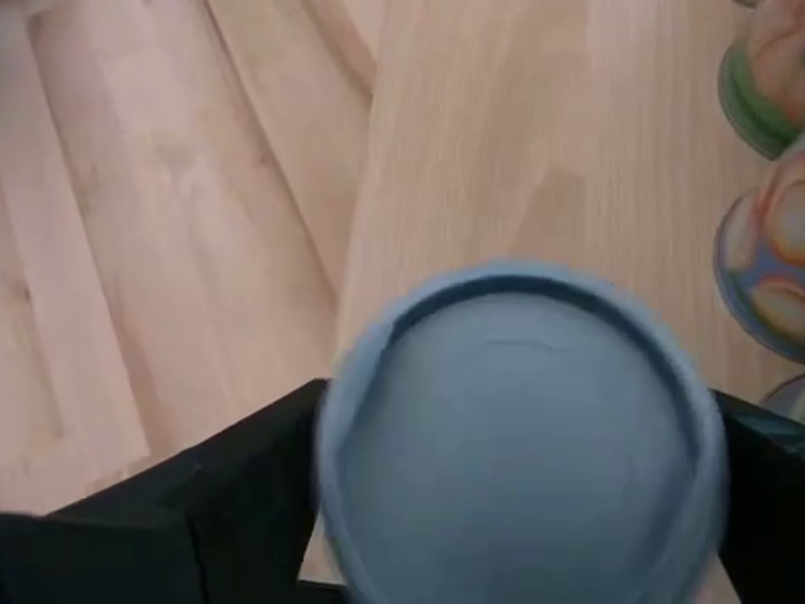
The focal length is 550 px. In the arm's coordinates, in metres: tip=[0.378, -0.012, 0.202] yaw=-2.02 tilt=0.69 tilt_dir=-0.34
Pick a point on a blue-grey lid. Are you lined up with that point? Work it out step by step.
Blue-grey lid: at (522, 450)
Going straight down, the gripper lands at: (510, 398)
Offset right in the picture: about 0.002 m
Offset up in the picture: about -0.010 m
Picture right, in the arm's axes = (cos(yaw), sin(yaw)) = (cos(-2.02), sin(-2.02)) = (-0.434, -0.901)
Picture up, in the arm's axes = (-sin(yaw), cos(yaw)) = (0.901, -0.434)
Move = offset right * picture right + offset up * picture up = 0.002 * (-0.434, -0.901) + (-0.010) * (0.901, -0.434) = (-0.010, 0.003) m
Goal = tip + move = (0.378, -0.012) + (-0.010, 0.003) = (0.368, -0.009) m
Distance to move = sqrt((-0.010)^2 + 0.003^2) = 0.010 m
Lined up (within 0.02 m)? 0.010 < 0.02, so yes
